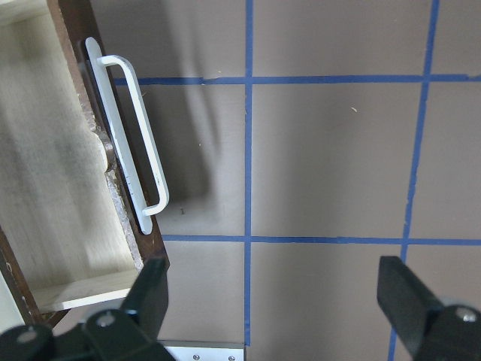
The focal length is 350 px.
### To line the hand up with the white handle @ (99, 62), how far left or right, and how far up or down? (in cm) Roughly is fine. Return JSON. Use signs: + is right and down.
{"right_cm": -16, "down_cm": -11}

### would 30 centimetres of forward travel leave the gripper short of the white handle @ (99, 62)
Return JSON.
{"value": false}

